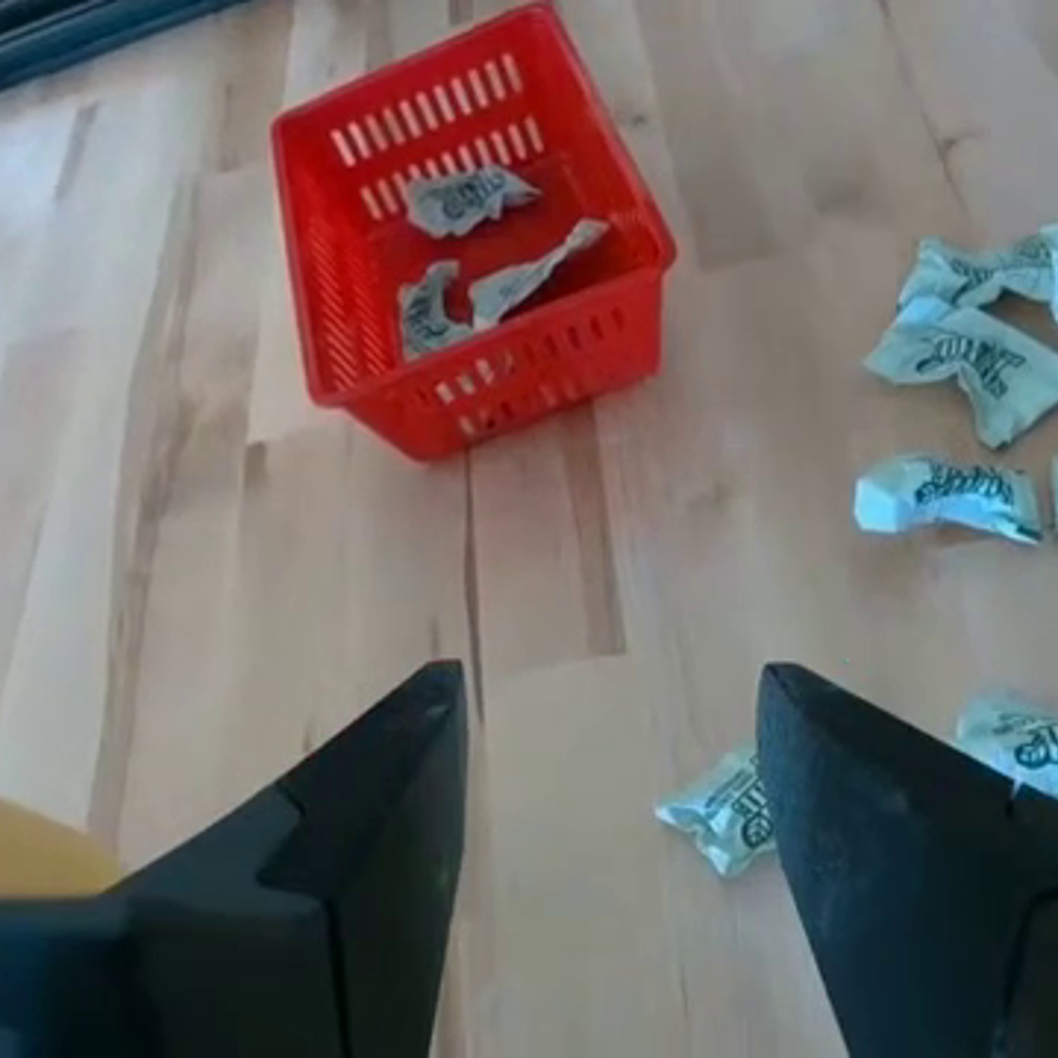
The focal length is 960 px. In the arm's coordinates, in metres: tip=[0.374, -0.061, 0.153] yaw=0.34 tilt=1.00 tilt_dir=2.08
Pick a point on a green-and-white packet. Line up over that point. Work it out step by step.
Green-and-white packet: at (718, 809)
Where the gripper would land: (732, 970)
Offset right in the picture ≈ 0.001 m
Offset up in the picture ≈ 0.036 m
Picture right, in the arm's axes = (cos(yaw), sin(yaw)) = (cos(0.34), sin(0.34)) = (0.943, 0.333)
Picture up, in the arm's axes = (-sin(yaw), cos(yaw)) = (-0.333, 0.943)
Move = offset right × picture right + offset up × picture up = 0.001 × (0.943, 0.333) + 0.036 × (-0.333, 0.943) = (-0.011, 0.034) m
Goal = tip + move = (0.374, -0.061) + (-0.011, 0.034) = (0.363, -0.027) m
Distance to move = √((-0.011)² + 0.034²) = 0.036 m
Already lined up (within 0.02 m)? 0.036 ≥ 0.02, so no
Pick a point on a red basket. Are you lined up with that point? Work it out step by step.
Red basket: at (483, 101)
Where the gripper would land: (732, 970)
Offset right in the picture ≈ -0.052 m
Offset up in the picture ≈ 0.299 m
Picture right, in the arm's axes = (cos(yaw), sin(yaw)) = (cos(0.34), sin(0.34)) = (0.943, 0.333)
Picture up, in the arm's axes = (-sin(yaw), cos(yaw)) = (-0.333, 0.943)
Move = offset right × picture right + offset up × picture up = -0.052 × (0.943, 0.333) + 0.299 × (-0.333, 0.943) = (-0.149, 0.265) m
Goal = tip + move = (0.374, -0.061) + (-0.149, 0.265) = (0.225, 0.204) m
Distance to move = √((-0.149)² + 0.265²) = 0.304 m
Lined up (within 0.02 m)? 0.304 ≥ 0.02, so no
